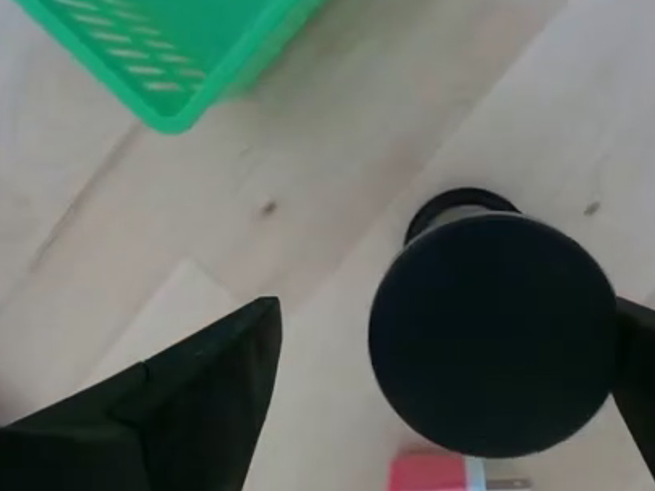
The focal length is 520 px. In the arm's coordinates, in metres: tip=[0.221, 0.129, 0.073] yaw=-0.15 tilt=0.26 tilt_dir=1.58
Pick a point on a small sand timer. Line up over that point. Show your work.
Small sand timer: pixel (493, 329)
Going straight down, the gripper lands at: (435, 313)
Gap right in the picture ≈ 0.009 m
Gap up in the picture ≈ 0.002 m
Picture right, in the arm's axes = (cos(yaw), sin(yaw)) = (cos(-0.15), sin(-0.15)) = (0.989, -0.149)
Picture up, in the arm's axes = (-sin(yaw), cos(yaw)) = (0.149, 0.989)
Move = gap right × picture right + gap up × picture up = 0.009 × (0.989, -0.149) + 0.002 × (0.149, 0.989) = (0.009, 0.001) m
New position = tip + move = (0.221, 0.129) + (0.009, 0.001) = (0.230, 0.130) m
Length of the move = √(0.009² + 0.001²) = 0.009 m
Lined up already (within 0.02 m)? 0.009 < 0.02, so yes
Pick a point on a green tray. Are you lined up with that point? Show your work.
Green tray: pixel (158, 8)
Going straight down, the gripper lands at: (435, 313)
Gap right in the picture ≈ -0.096 m
Gap up in the picture ≈ 0.090 m
Picture right, in the arm's axes = (cos(yaw), sin(yaw)) = (cos(-0.15), sin(-0.15)) = (0.989, -0.149)
Picture up, in the arm's axes = (-sin(yaw), cos(yaw)) = (0.149, 0.989)
Move = gap right × picture right + gap up × picture up = -0.096 × (0.989, -0.149) + 0.090 × (0.149, 0.989) = (-0.082, 0.103) m
New position = tip + move = (0.221, 0.129) + (-0.082, 0.103) = (0.139, 0.232) m
Length of the move = √((-0.082)² + 0.103²) = 0.132 m
Lined up (within 0.02 m)? 0.132 ≥ 0.02, so no
